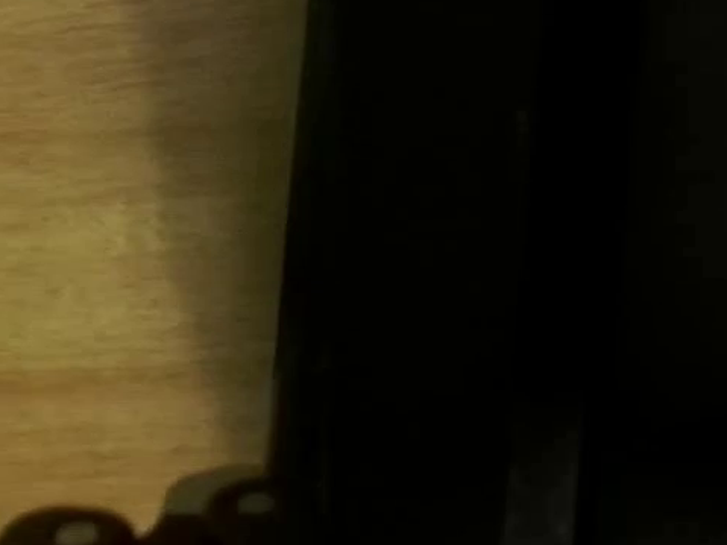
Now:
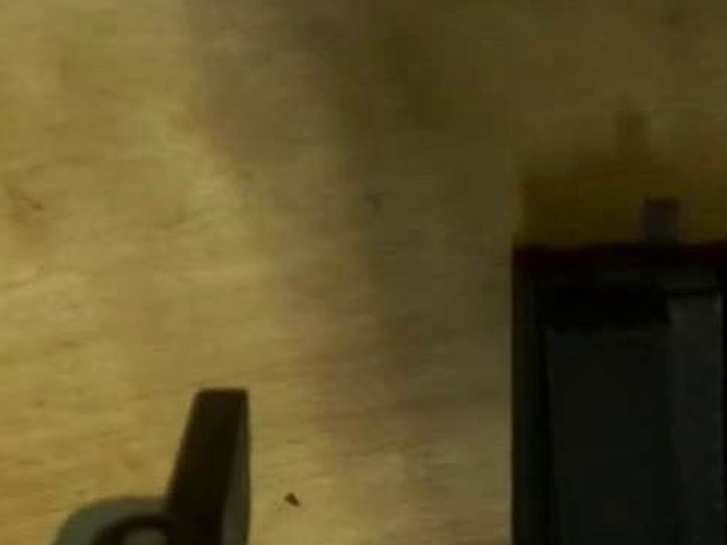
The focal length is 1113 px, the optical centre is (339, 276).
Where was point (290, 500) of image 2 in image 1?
out of view
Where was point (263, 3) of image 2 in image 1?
out of view
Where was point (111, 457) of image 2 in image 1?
out of view
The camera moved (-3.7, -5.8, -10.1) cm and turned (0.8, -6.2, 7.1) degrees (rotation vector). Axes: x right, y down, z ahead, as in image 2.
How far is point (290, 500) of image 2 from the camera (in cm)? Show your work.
Same point in image 1: out of view, so can't triangulate
Estimated depth: about 33.1 cm
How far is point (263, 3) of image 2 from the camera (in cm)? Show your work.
Same point in image 1: out of view, so can't triangulate
Estimated depth: about 28.2 cm
